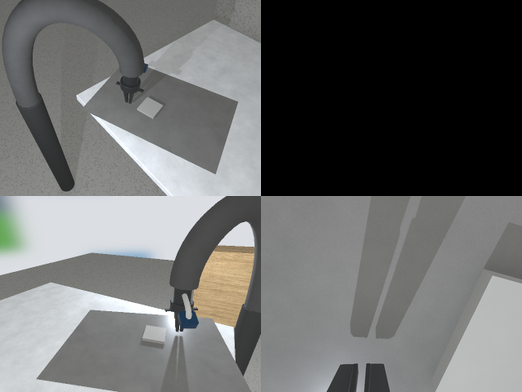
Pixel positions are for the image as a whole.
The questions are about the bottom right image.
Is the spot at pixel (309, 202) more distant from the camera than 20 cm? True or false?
False
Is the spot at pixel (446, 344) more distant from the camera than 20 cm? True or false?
False
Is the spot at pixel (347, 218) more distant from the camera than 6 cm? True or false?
True
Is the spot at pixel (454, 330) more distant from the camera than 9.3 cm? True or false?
True
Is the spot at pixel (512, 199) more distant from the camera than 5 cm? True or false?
True
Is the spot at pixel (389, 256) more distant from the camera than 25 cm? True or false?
False
